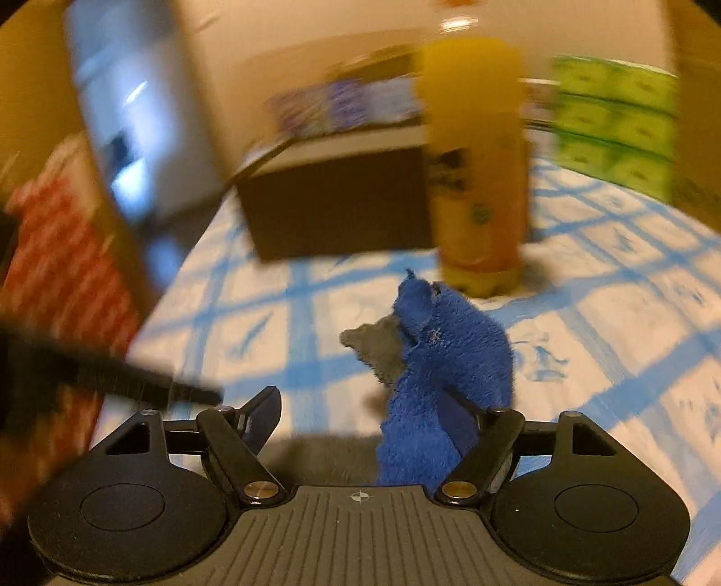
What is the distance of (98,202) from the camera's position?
1.071m

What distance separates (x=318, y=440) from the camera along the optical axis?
0.204 m

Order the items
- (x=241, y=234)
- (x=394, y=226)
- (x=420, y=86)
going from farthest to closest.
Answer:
(x=241, y=234) → (x=394, y=226) → (x=420, y=86)

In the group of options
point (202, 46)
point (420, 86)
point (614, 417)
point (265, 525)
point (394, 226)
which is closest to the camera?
point (265, 525)

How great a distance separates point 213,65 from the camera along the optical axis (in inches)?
51.80

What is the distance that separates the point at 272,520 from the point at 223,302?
34.7 centimetres

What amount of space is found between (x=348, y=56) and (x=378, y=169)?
156.4 cm

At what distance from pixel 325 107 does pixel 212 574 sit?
107.3cm

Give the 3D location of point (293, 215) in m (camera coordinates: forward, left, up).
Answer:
(0.362, 0.074, 0.107)

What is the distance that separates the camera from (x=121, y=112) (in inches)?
81.87

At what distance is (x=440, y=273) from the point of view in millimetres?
309

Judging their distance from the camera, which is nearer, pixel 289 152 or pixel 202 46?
pixel 289 152

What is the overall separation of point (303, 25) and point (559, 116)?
149.9 cm

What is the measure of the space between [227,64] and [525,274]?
1846mm

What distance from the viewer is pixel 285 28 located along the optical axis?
4.129ft

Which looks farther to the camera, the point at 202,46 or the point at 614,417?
the point at 202,46

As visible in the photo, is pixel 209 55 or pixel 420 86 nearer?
pixel 420 86

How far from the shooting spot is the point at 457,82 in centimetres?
19.2

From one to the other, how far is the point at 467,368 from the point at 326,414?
0.380 ft

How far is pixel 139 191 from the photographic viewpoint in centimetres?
256.6

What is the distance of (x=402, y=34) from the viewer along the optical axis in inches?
52.27

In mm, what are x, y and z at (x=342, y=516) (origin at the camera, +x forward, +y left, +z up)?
(51, 3, -35)

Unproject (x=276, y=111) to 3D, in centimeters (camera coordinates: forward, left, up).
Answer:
(85.3, 24.8, 59.4)
